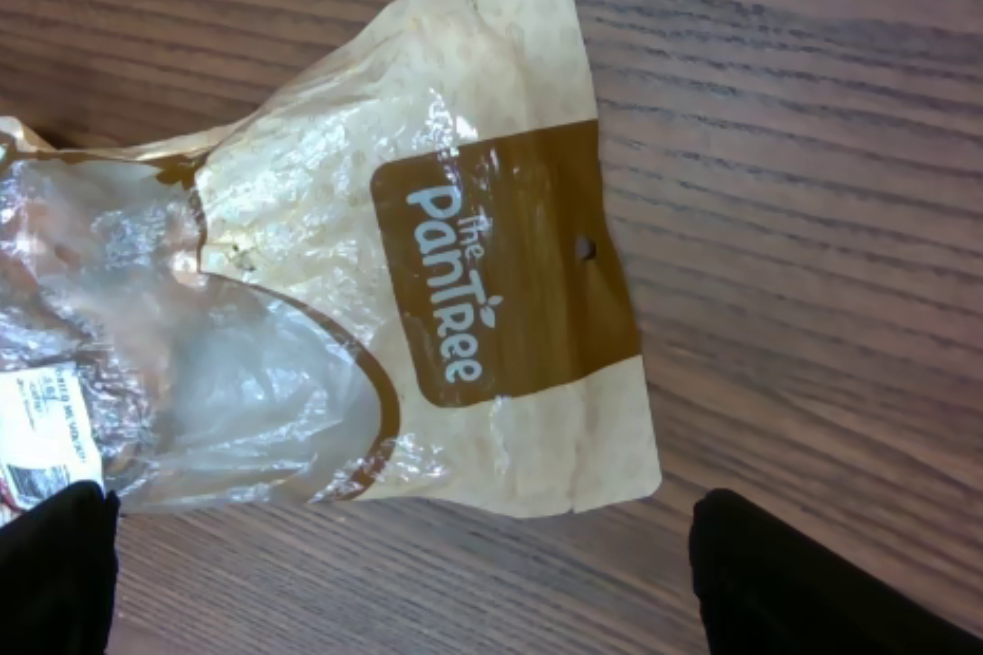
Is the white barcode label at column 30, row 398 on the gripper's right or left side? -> left
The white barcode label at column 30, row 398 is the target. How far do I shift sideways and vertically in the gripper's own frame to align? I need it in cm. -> left: 11.6; down: 4.7
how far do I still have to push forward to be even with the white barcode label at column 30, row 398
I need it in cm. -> 9.5
